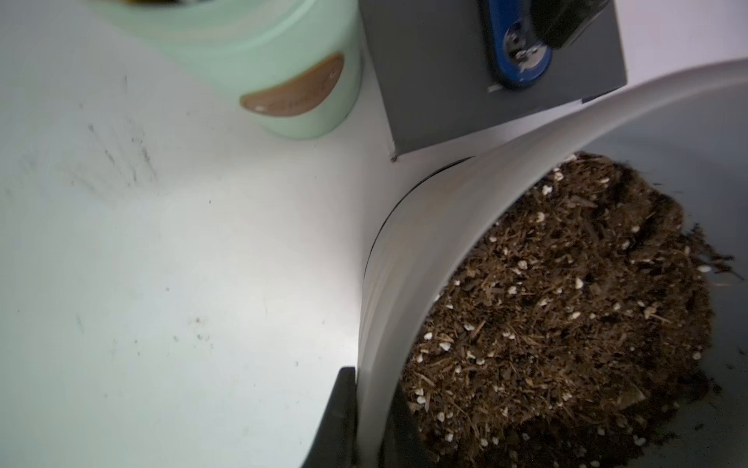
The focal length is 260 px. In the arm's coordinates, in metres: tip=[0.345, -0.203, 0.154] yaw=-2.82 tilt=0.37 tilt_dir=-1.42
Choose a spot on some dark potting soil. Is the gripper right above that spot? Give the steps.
Dark potting soil: pixel (562, 342)
Spot straight below the gripper: (369, 380)
Gap right in the image ≈ 0.126 m
Gap up in the image ≈ -0.023 m, after correcting for the viewing angle (in raw pixels, the point is above the landing spot)
Image right, in the arm's axes = (cos(yaw), sin(yaw)) = (cos(-2.82), sin(-2.82)) = (-0.949, -0.316)
Image up, in the arm's axes = (-sin(yaw), cos(yaw)) = (0.316, -0.949)
Move = gap right × image right + gap up × image up = 0.126 × (-0.949, -0.316) + (-0.023) × (0.316, -0.949) = (-0.127, -0.018) m
Target = tip + move = (0.345, -0.203) + (-0.127, -0.018) = (0.218, -0.221) m
Distance to move = √((-0.127)² + (-0.018)²) = 0.128 m
Lined up (within 0.02 m)? 0.128 ≥ 0.02, so no
